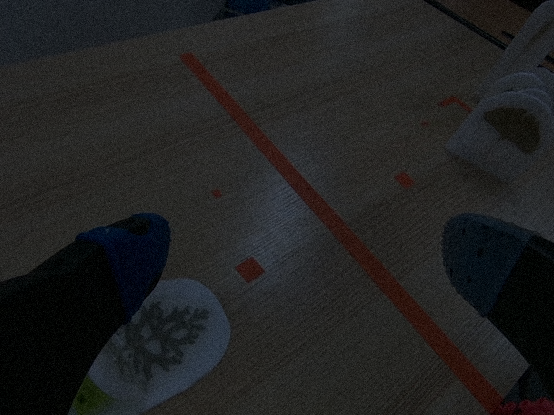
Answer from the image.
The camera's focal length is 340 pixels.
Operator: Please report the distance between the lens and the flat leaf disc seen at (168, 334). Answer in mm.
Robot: 270
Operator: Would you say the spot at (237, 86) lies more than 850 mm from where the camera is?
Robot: no
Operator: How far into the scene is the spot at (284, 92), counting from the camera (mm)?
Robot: 464
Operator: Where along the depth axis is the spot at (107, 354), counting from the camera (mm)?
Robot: 258
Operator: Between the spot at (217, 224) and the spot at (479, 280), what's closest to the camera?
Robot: spot at (479, 280)
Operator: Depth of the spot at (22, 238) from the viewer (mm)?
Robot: 301
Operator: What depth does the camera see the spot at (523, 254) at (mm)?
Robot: 80
